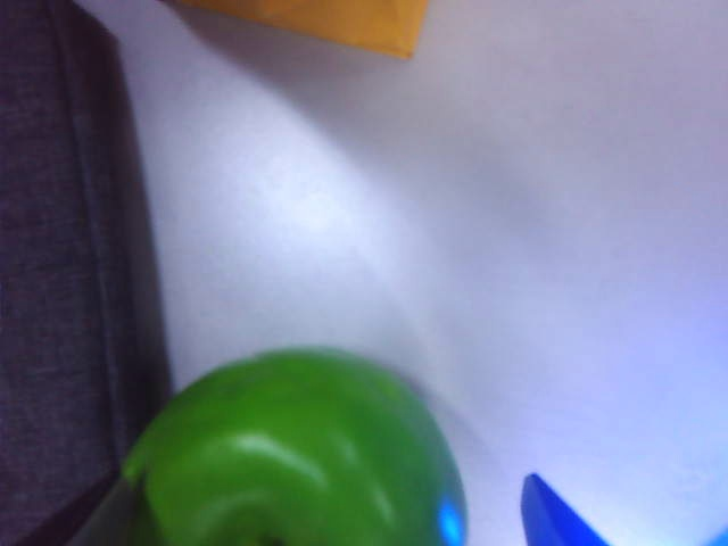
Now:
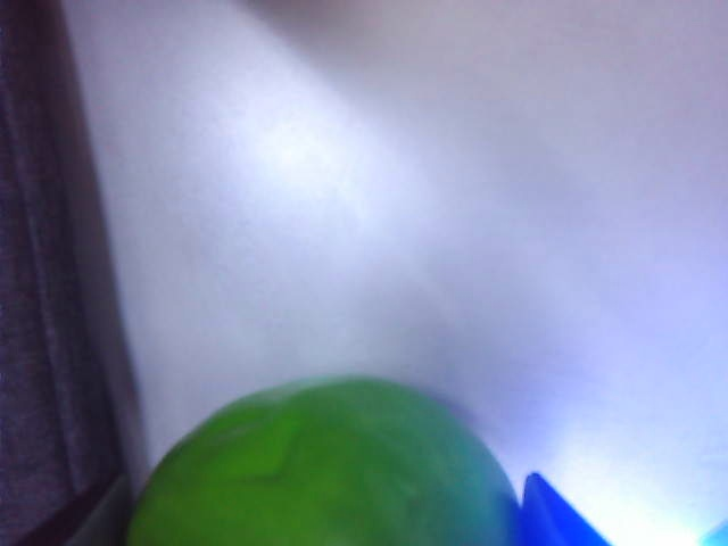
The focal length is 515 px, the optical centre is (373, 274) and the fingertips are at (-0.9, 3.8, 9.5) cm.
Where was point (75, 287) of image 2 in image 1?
[130, 315]
